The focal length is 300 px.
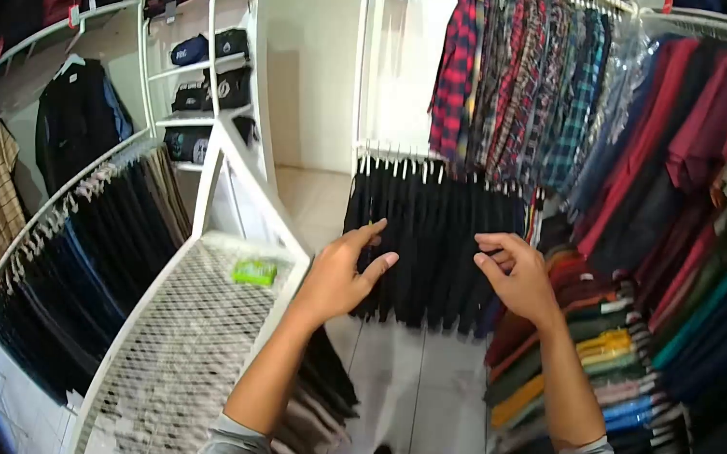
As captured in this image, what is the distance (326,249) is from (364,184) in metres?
0.969

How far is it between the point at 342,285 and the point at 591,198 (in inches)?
30.86

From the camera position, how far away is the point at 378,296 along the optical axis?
5.018 ft

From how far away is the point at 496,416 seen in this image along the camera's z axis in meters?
1.090

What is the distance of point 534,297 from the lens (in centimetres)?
31.9

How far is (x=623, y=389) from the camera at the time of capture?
1.564 feet

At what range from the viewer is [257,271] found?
0.628 m

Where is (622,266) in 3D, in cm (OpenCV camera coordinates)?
(69.1, 10.8, 57.0)

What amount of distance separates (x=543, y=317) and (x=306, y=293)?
0.973 feet

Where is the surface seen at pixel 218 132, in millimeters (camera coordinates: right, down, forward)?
(-316, -198, 561)

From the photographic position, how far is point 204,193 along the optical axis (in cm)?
66.5

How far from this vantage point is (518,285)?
33.3 centimetres

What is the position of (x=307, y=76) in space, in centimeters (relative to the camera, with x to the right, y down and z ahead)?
(-56.3, -139.1, 249.1)

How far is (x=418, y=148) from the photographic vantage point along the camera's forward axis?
130.3 cm

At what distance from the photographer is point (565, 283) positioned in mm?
948

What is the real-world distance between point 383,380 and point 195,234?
49.56 inches

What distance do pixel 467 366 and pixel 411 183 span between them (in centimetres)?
107.4

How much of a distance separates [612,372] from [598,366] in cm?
5.1
